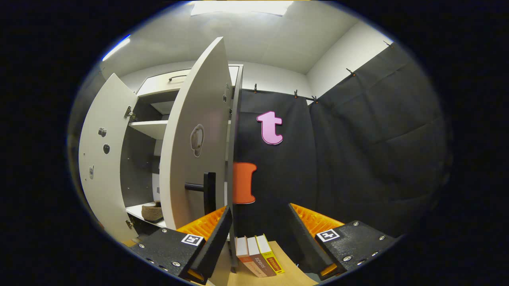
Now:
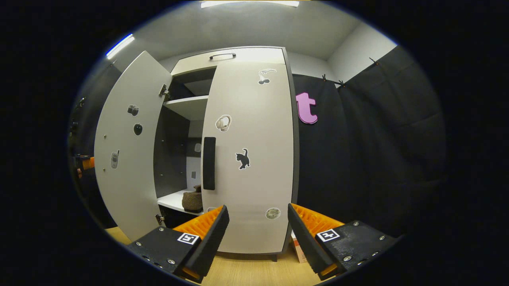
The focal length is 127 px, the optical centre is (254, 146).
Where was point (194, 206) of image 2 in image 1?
[150, 217]
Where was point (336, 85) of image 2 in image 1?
[308, 102]
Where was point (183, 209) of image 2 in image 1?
[143, 219]
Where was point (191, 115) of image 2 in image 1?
[157, 135]
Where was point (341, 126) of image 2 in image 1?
[308, 145]
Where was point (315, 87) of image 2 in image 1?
[284, 105]
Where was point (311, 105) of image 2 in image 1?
[276, 125]
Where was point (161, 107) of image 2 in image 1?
[126, 128]
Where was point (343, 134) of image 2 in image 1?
[310, 154]
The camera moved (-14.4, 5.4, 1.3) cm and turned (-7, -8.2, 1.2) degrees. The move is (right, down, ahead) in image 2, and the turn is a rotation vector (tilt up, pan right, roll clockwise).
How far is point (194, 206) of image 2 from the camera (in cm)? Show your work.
In image 1: (150, 217)
Lens distortion: too large to triangulate
Depth ≈ 33.9 cm
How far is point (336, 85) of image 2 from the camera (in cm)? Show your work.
In image 1: (308, 102)
Lens distortion: too large to triangulate
Depth ≈ 90.6 cm
